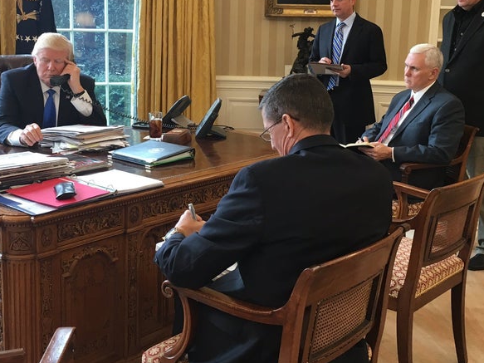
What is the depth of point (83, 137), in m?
2.621
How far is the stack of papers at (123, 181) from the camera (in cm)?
211.9
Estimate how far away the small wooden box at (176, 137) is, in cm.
281.8
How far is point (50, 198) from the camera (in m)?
1.954
